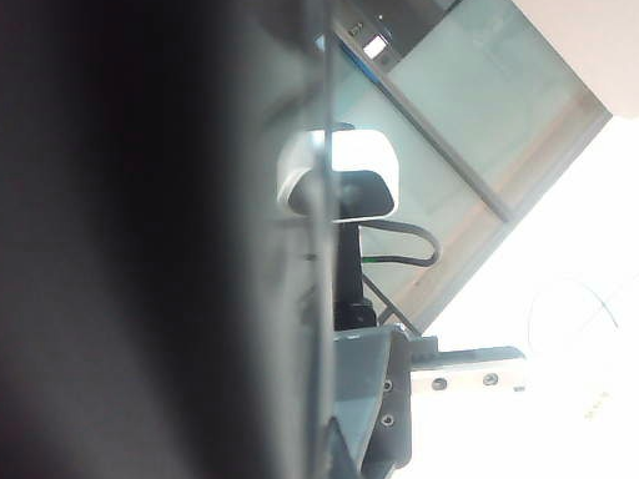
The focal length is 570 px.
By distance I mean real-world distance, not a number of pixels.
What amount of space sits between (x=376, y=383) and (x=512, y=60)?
2498 mm

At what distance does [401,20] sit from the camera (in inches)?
89.59

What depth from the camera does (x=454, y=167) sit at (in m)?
2.35

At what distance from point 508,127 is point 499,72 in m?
0.24

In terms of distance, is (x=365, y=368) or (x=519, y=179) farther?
(x=519, y=179)

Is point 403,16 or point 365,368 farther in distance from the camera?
point 403,16

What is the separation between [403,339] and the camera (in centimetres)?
20.8

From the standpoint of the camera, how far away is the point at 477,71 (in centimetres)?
237.2

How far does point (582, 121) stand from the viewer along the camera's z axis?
8.084 feet

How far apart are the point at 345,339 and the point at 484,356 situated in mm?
60

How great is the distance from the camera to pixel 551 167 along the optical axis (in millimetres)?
2421

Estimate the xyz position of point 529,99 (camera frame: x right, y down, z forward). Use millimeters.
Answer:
(915, -611, 2414)

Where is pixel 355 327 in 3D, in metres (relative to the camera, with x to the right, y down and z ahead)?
(0.013, 0.032, 0.206)

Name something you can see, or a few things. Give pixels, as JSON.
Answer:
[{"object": "phone", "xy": [95, 236]}]

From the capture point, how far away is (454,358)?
21.9cm

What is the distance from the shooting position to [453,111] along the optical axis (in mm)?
2358

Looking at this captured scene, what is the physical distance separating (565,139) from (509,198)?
38.7cm
